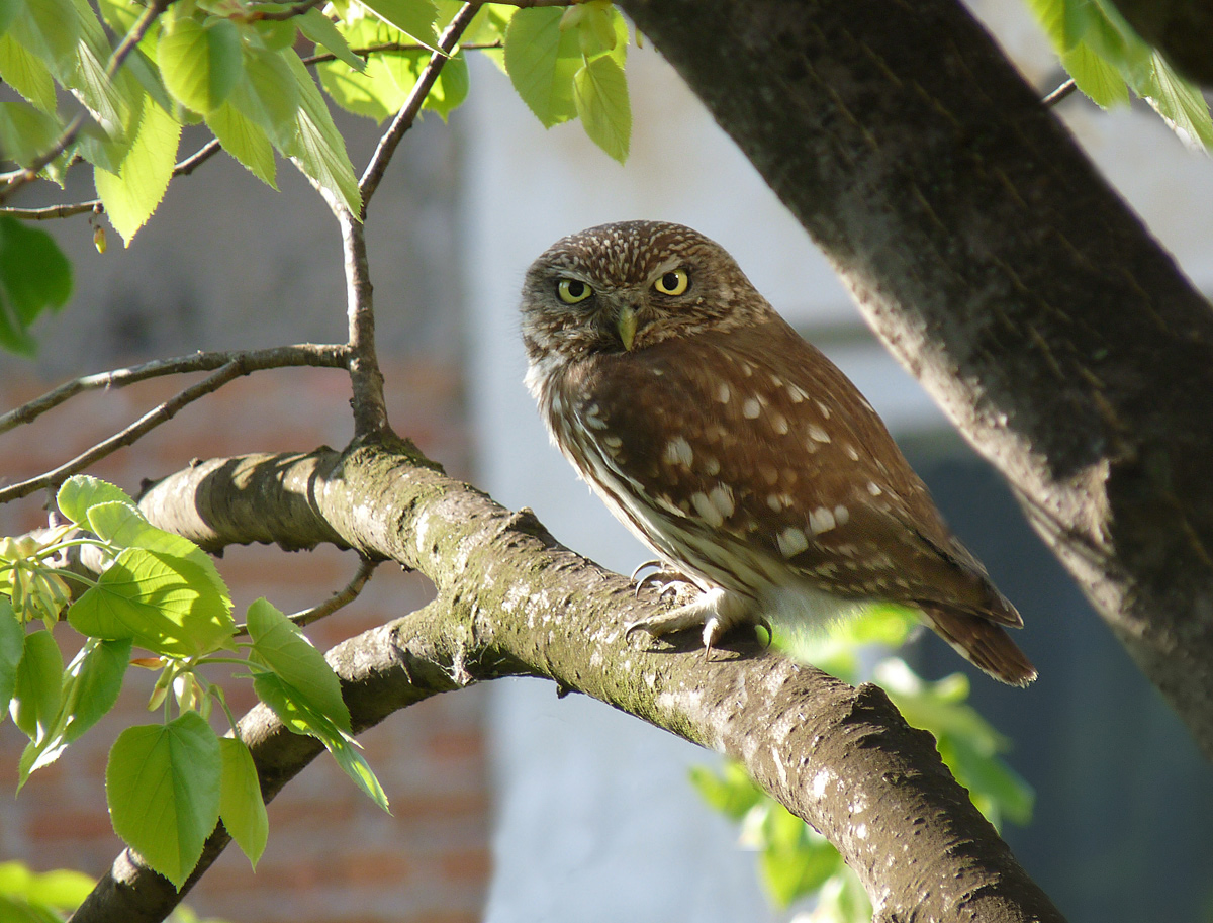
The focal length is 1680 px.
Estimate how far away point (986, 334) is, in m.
0.315
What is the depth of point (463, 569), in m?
0.481
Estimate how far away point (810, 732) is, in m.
0.384
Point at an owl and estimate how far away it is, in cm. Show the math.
Location: (740, 447)
Endpoints: (536, 261), (1024, 683)
Size in the image = √((1024 - 536)² + (683 - 261)²) = 645 px
Actual size ≈ 21.0 cm
Depth = focal length · actual size / size in the image = 1680 · 21.0 / 645 = 54.7 cm
